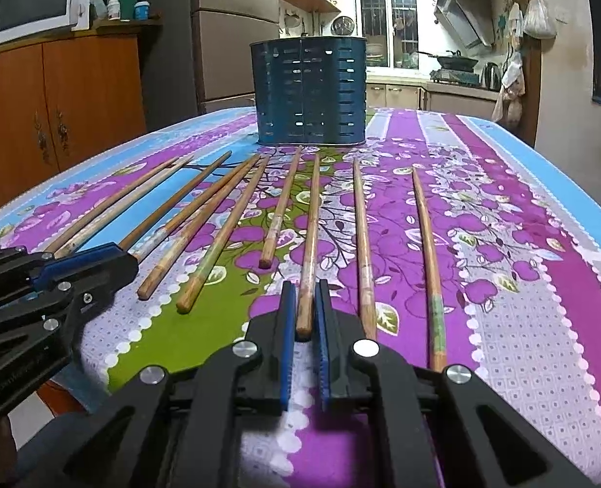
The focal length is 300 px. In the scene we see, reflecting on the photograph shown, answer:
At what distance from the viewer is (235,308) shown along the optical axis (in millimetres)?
134

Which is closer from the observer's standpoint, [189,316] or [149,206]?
[189,316]

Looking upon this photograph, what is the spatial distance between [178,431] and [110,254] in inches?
4.54

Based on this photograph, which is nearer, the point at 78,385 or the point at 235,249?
the point at 78,385

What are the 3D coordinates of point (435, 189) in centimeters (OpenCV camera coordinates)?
(11.5, -4.5, 23.4)

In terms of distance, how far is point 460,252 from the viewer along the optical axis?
158 mm

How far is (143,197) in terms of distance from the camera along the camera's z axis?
0.833 feet

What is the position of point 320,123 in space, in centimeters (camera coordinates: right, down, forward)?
(2.4, -14.9, 35.0)

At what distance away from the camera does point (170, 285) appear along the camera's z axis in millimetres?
148

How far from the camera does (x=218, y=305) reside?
135 millimetres

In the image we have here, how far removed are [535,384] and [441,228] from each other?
12.3 cm

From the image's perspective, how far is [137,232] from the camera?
190 millimetres

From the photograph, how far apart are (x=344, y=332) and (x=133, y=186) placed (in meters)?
0.285

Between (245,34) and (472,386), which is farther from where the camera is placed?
(245,34)

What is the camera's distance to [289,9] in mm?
2324

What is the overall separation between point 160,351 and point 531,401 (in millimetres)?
148

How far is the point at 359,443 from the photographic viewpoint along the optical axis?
78mm
